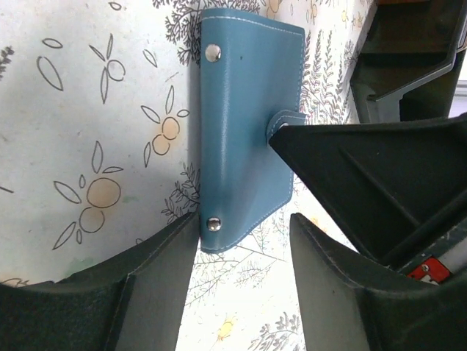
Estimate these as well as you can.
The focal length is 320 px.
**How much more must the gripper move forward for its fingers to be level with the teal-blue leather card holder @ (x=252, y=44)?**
2.0 inches

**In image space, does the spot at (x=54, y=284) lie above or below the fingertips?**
Below

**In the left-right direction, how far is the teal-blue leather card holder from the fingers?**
Right by 0.2 inches

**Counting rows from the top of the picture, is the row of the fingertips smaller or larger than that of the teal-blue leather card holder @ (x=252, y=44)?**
Larger

